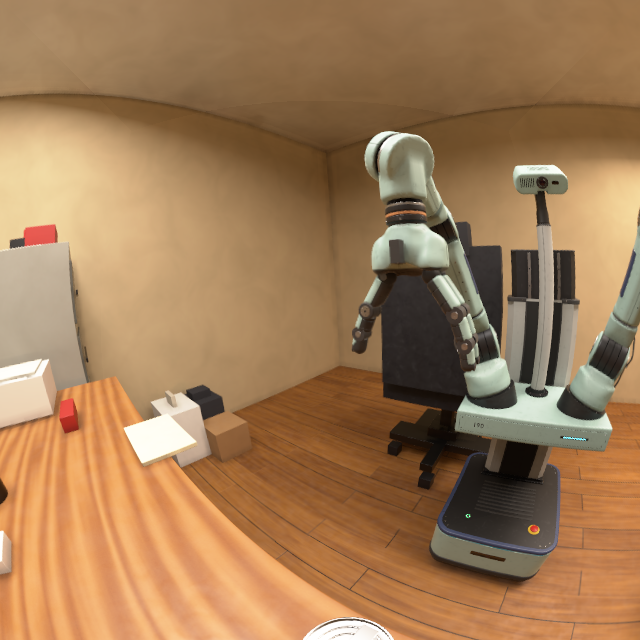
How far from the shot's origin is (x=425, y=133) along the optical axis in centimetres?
224.8

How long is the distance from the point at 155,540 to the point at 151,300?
181.7 centimetres

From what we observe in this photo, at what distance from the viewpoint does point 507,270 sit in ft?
6.719

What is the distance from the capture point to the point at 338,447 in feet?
5.702

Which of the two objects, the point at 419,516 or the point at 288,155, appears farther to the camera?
the point at 288,155

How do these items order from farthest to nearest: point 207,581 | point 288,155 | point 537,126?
point 288,155, point 537,126, point 207,581

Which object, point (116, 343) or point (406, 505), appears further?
point (116, 343)

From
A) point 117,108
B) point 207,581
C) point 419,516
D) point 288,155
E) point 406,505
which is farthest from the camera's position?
point 288,155

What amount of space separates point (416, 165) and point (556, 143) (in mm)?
2599

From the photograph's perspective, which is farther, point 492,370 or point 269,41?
point 269,41

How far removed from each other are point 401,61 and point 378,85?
35.6cm

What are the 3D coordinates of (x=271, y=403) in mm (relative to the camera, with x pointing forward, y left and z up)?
(2489, 450, -775)

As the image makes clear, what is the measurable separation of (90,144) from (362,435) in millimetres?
2870

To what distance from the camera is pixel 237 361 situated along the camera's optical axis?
234.5 centimetres

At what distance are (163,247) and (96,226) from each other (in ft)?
1.777

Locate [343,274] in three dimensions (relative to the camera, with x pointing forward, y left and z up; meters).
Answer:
(3.228, -0.275, 0.532)

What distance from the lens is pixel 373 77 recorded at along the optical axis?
155.8 centimetres

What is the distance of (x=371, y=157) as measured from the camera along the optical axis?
34.6 centimetres

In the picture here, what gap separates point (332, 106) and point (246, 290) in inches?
73.55

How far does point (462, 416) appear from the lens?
2.400 feet

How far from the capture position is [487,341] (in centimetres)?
72.6

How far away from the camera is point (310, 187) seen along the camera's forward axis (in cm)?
290.8

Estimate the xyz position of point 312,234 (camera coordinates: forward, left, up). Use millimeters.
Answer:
(2981, 83, 942)
